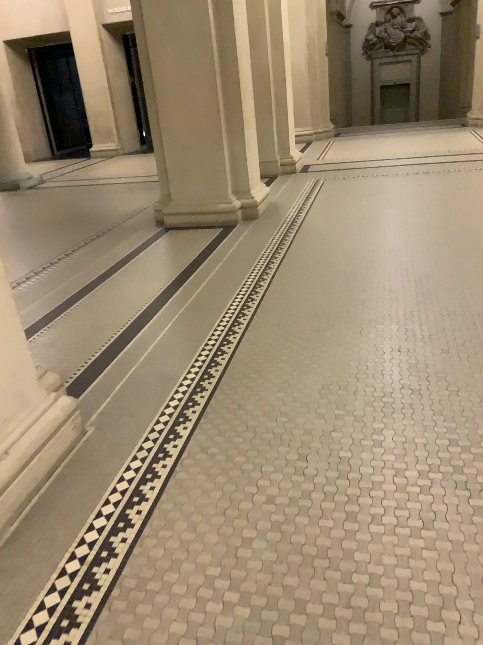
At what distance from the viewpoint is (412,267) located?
12.4 ft

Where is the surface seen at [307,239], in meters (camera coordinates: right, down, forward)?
(0.58, -0.66, 4.66)

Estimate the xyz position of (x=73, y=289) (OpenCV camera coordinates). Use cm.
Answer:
(-129, -20, 412)

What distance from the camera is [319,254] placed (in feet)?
13.9

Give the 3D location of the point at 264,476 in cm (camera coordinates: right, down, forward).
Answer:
(9, 59, 198)

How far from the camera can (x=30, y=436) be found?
2039mm

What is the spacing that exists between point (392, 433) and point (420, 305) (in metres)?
1.29

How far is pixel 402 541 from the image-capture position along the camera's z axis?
1646 millimetres

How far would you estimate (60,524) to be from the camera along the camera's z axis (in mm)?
1859

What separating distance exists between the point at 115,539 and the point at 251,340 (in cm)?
147

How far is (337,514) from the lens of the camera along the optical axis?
1777mm

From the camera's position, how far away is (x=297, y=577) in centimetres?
157

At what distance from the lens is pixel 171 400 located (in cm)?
253

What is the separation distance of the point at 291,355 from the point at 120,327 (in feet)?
3.83

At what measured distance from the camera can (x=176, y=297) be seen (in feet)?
12.4

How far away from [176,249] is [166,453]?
296 centimetres

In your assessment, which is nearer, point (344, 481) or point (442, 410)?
point (344, 481)

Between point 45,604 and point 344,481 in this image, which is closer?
point 45,604

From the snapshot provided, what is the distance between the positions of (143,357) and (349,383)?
3.75 ft

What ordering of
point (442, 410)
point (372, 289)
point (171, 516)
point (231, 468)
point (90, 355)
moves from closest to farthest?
point (171, 516)
point (231, 468)
point (442, 410)
point (90, 355)
point (372, 289)

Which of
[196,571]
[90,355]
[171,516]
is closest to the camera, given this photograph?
[196,571]

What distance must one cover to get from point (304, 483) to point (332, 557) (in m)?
0.33

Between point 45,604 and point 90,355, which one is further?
point 90,355
